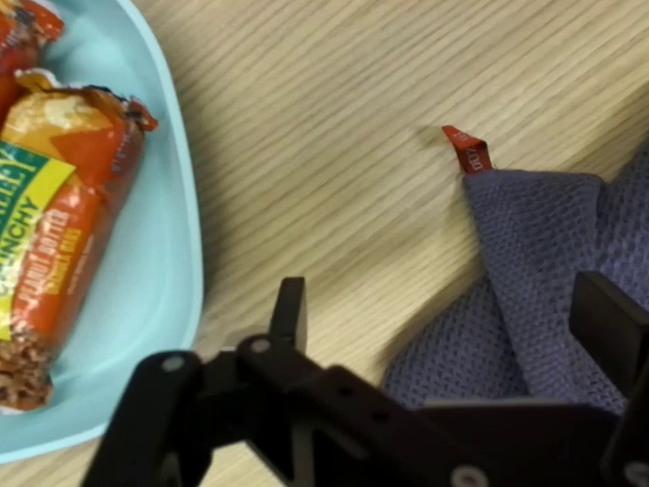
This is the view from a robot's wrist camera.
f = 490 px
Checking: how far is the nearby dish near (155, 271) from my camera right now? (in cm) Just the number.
21
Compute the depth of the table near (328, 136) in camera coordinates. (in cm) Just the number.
21
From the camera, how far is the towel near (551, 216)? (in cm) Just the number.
20
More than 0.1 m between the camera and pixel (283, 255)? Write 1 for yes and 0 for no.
1
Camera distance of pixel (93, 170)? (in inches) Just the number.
7
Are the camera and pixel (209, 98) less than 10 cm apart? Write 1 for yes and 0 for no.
0
